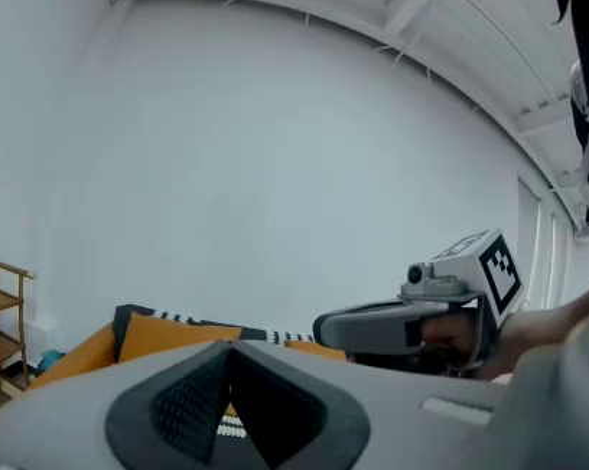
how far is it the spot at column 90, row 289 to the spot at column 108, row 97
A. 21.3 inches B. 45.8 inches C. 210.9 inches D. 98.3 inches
B.
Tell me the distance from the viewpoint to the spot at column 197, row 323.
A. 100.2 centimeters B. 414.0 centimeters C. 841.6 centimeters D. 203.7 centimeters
A.
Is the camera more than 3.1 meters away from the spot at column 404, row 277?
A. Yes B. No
B.
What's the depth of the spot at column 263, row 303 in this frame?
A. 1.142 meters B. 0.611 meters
A.
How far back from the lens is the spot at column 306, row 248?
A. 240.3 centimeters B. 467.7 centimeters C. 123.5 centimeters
C.
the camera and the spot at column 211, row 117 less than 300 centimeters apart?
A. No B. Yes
B.
